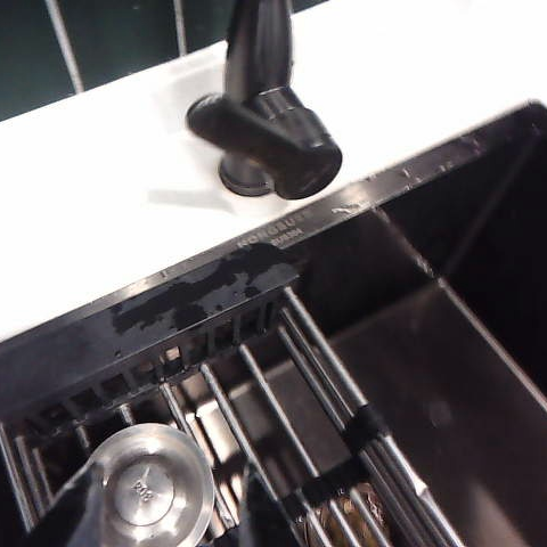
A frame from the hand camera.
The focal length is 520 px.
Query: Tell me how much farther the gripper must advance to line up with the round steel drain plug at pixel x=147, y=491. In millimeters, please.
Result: Close to 149 mm.
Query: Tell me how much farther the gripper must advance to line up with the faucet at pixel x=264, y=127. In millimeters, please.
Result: Close to 184 mm.
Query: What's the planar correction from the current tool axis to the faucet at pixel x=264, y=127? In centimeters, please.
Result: It's 2.7 cm right and 2.2 cm up.
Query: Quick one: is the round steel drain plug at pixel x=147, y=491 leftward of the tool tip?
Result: yep
